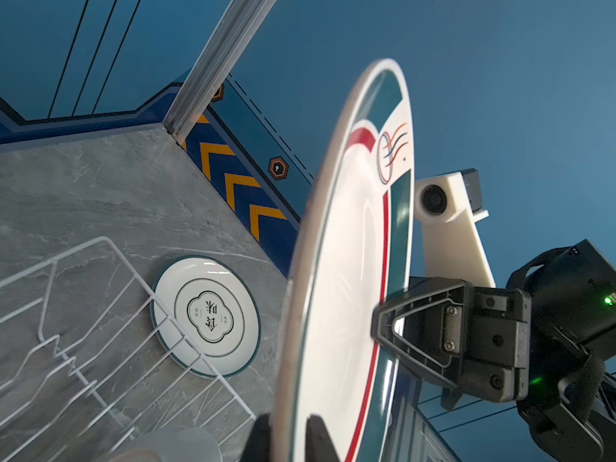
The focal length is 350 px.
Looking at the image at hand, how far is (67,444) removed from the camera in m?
0.32

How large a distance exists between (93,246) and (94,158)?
155mm

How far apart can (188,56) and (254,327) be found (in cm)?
46.4

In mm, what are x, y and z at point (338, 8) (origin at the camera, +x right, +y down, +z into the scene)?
(47, -337, 574)

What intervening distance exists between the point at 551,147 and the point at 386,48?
28.3 cm

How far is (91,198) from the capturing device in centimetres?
48.4

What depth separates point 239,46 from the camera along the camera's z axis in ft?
2.10

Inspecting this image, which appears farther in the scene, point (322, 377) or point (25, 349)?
point (25, 349)

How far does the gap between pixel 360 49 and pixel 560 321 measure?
0.47 meters

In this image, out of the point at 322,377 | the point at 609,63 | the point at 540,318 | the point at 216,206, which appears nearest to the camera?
the point at 322,377

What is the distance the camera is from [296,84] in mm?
636

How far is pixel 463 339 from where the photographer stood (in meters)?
0.23

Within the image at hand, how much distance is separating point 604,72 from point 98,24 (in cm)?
66.2

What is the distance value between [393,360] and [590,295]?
156 mm

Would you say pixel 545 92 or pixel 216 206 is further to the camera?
pixel 216 206

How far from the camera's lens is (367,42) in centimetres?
57.5

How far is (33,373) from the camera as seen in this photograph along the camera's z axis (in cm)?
33.2

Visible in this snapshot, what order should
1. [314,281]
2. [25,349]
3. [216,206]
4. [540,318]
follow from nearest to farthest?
[314,281] < [540,318] < [25,349] < [216,206]

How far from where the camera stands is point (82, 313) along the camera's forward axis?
39.3 cm

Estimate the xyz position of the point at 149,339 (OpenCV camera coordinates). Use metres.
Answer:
(-0.203, 0.130, 0.432)

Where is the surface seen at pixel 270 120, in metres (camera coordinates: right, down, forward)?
(-0.076, -0.200, 0.675)

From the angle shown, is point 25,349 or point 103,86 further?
point 103,86

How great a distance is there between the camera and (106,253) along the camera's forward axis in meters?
0.45
